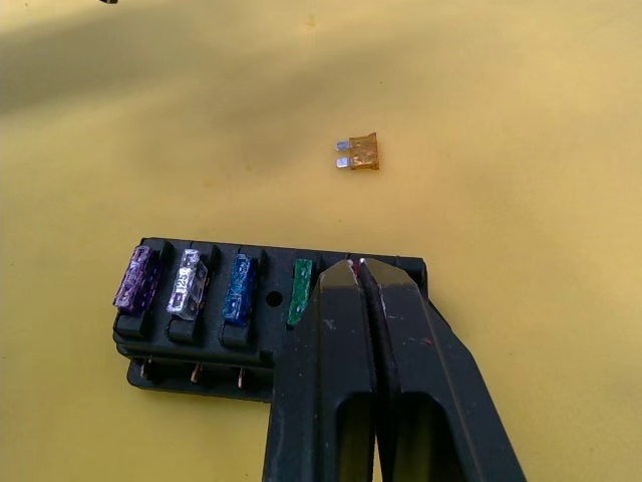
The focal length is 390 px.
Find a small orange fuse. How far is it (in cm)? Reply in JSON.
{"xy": [362, 153], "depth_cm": 17.2}
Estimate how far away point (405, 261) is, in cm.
12.8
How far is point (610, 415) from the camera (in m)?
0.119
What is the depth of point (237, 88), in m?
0.200
